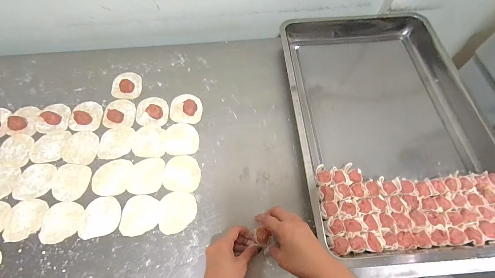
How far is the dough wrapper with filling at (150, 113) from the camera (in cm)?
56.9
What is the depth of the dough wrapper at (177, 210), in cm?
46.7
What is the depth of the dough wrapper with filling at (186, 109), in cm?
57.5
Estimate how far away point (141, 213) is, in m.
0.467
